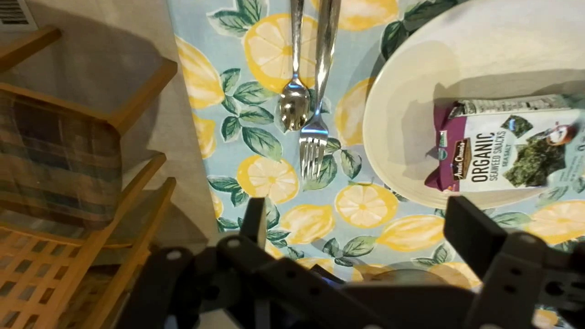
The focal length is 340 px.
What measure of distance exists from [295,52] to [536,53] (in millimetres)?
197

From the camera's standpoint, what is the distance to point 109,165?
846mm

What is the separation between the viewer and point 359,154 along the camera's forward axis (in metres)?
0.366

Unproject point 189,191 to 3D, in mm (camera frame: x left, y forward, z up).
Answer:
(475, 1519, -110)

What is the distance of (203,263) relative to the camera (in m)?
0.111

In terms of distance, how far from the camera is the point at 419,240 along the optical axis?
0.443 meters

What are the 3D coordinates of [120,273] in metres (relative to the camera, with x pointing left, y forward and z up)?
(0.588, 1.132, -0.358)

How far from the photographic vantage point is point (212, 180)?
414 millimetres

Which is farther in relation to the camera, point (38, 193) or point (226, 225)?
point (38, 193)

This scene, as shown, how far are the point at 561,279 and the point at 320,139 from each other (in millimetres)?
257

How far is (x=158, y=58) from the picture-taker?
114.9 centimetres

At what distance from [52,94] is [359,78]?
1.408 m

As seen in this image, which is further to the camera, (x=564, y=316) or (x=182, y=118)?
(x=182, y=118)

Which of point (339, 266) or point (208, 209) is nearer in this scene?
point (339, 266)

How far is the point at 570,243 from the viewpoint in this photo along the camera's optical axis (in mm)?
420

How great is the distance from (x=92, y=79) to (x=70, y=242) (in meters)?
0.587

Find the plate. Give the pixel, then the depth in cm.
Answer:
(388,128), 32.5 cm

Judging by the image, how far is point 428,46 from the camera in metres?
0.273
